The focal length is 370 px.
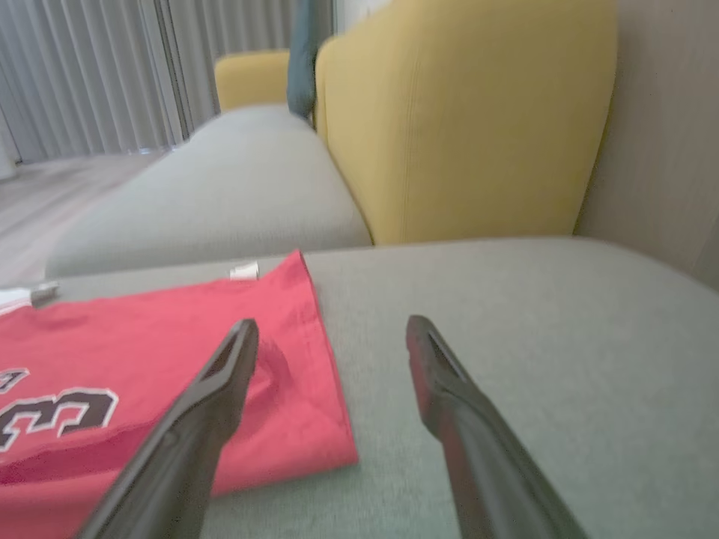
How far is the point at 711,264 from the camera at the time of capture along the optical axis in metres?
0.43

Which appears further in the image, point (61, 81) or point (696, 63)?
point (61, 81)

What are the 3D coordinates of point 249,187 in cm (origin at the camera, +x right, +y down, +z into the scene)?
(-21.2, -15.7, 70.7)

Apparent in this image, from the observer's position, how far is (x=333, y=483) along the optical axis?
0.18m

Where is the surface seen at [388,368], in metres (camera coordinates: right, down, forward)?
(0.019, 0.067, 0.247)

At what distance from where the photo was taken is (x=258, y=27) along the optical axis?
315.5 centimetres

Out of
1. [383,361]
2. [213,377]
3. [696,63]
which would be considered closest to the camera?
[213,377]

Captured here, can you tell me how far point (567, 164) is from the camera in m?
0.56

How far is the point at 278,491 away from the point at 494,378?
0.493ft

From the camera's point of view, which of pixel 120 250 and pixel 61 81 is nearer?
pixel 120 250

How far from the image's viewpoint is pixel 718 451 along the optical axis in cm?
19.7

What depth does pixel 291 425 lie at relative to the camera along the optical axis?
19.2 cm

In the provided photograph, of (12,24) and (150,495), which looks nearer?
(150,495)

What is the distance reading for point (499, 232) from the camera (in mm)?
584

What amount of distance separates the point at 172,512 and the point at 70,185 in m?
3.05

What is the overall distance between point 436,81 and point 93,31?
373.5cm

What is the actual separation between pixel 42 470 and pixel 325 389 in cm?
15.4

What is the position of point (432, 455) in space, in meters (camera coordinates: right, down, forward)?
(0.039, 0.099, 0.192)

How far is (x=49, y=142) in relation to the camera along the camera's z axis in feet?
10.39

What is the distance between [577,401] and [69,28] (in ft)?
13.66

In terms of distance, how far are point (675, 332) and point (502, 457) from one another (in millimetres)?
313

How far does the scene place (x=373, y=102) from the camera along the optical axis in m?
0.61

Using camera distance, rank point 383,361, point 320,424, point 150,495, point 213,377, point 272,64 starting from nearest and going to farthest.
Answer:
point 150,495
point 213,377
point 320,424
point 383,361
point 272,64
